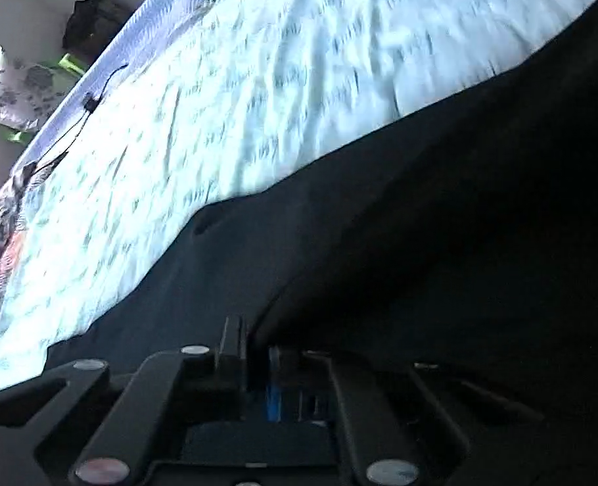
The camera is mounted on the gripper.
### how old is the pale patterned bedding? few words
Can't tell from a photo.

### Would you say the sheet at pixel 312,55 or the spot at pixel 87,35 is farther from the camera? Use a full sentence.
Of the sheet at pixel 312,55 and the spot at pixel 87,35, the more remote from the camera is the spot at pixel 87,35.

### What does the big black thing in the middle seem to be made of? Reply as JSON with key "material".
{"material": "fabric"}

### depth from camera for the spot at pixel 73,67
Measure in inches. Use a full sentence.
The z-distance from the camera to the spot at pixel 73,67 is 87.1 in.

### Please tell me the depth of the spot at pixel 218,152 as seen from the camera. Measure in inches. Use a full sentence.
The z-distance from the camera to the spot at pixel 218,152 is 17.3 in.

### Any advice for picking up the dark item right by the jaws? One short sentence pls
Pinch a fold of the fabric and lift slowly so it doesn't snag in the jaws.

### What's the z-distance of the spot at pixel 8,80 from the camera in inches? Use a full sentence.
Seen from the camera, the spot at pixel 8,80 lies at a depth of 85.6 in.

